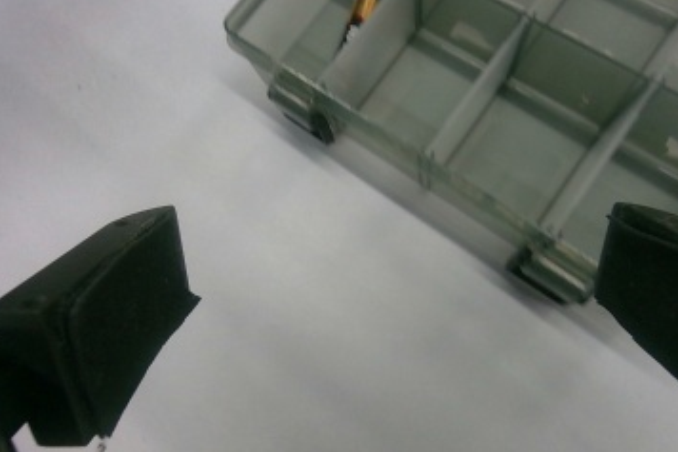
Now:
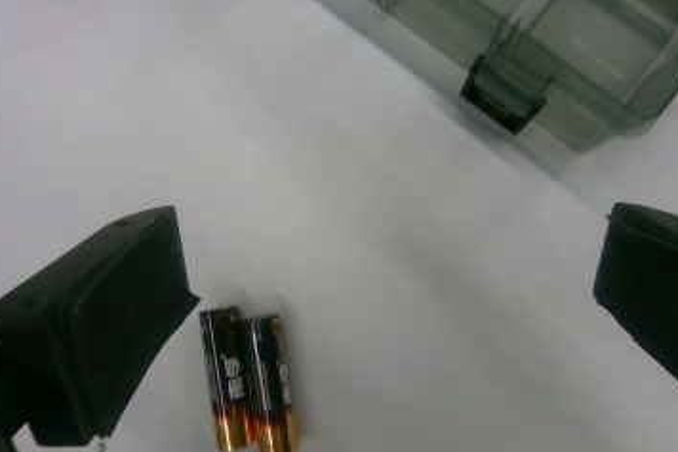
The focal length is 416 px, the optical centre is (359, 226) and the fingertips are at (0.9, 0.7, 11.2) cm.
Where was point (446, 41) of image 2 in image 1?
[488, 221]
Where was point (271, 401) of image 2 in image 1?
out of view
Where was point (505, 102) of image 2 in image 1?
[552, 288]
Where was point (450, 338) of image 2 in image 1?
out of view
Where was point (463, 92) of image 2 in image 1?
[510, 267]
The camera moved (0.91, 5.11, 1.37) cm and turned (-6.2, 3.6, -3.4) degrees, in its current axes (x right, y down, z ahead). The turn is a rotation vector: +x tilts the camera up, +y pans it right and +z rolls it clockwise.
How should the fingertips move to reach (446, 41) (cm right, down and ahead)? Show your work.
Same point in image 1: (488, 221)
Lens distortion: small
With the camera's turn undone = (488, 221) rotated by (6.2, -3.6, 3.4) degrees = (462, 183)
Shift in y = 183 − 41 = 142 px
Pixels from centre = 183 − 226 = -43 px
Depth = (focal length × move down − pixels from centre × move ahead) ÷ shift = (416 × 5.11 − (-43) × 1.37) ÷ 142 = (2125.76 − (-58.91)) ÷ 142 = 2184.67 ÷ 142 = 15.4 cm
Right of the camera = (x − centre x) × depth ÷ focal length = (446 − 359) × 15.4 ÷ 416 = 3.2 cm
Down from the camera = (y − centre y) × depth ÷ focal length = (41 − 226) × 15.4 ÷ 416 = -6.8 cm
From the fingertips = (right, down, depth) − fingertips = (3.2, -6.8, 15.4) − (0.9, 0.7, 11.2) = (2.3, -7.5, 4.2) cm
Between the fingers? no
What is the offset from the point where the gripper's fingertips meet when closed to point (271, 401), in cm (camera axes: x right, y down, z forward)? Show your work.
Same point in image 1: out of view, so can't triangulate
Depth by eye ≈ 14.4 cm
Right of the camera = (x − centre x) × depth ÷ focal length = (271 − 359) × 14.4 ÷ 416 = -3.0 cm
Down from the camera = (y − centre y) × depth ÷ focal length = (401 − 226) × 14.4 ÷ 416 = 6.1 cm
From the fingertips = (right, down, depth) − fingertips = (-3.0, 6.1, 14.4) − (0.9, 0.7, 11.2) = (-3.9, 5.4, 3.2) cm
Between the fingers? no
